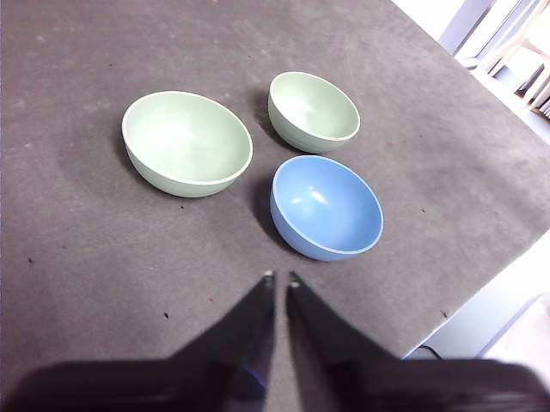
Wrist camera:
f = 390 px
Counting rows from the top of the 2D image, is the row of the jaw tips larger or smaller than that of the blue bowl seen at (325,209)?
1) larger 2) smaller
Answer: 1
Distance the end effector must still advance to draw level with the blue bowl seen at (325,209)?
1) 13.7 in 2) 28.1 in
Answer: 1
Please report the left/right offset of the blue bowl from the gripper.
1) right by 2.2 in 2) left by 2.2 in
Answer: 1
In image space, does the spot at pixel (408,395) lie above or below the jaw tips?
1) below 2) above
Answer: 1
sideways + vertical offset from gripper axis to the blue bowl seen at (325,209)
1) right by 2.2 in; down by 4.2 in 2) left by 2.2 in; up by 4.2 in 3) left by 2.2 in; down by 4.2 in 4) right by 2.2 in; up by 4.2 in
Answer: 1
